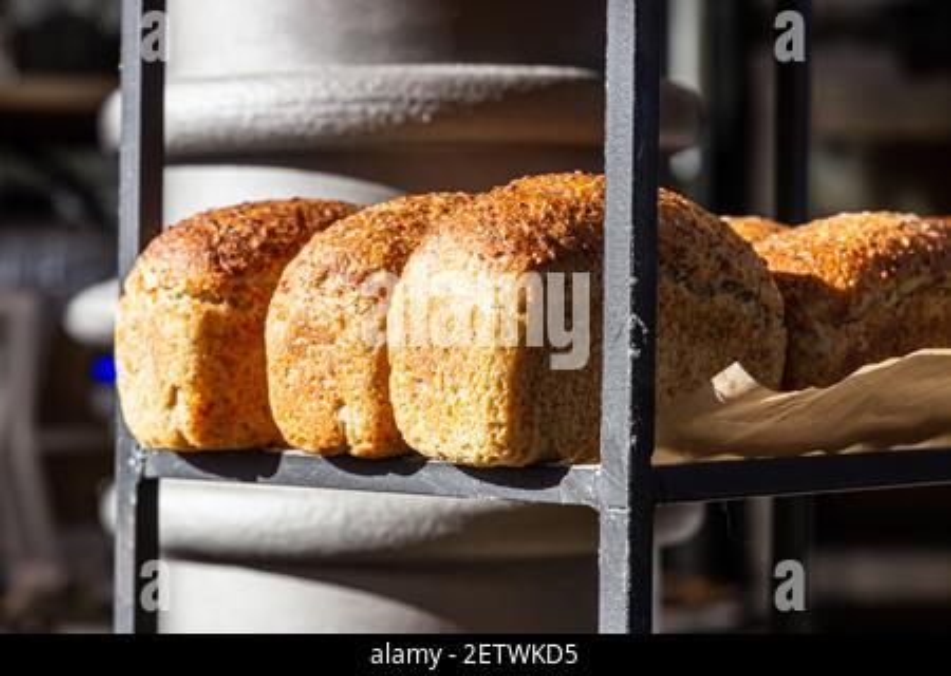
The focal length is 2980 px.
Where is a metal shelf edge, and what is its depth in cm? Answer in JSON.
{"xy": [379, 476], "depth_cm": 147.2}
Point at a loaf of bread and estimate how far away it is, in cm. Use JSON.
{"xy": [529, 267], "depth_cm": 139.7}
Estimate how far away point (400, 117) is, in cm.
178.8
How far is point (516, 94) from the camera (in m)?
1.79
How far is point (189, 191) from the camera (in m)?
1.89
